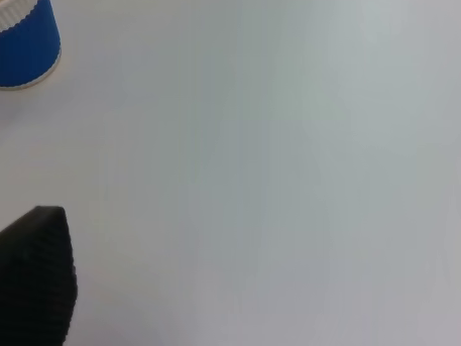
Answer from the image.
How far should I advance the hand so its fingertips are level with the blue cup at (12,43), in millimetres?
245 millimetres.
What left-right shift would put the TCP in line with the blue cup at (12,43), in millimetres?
About 162 millimetres left.
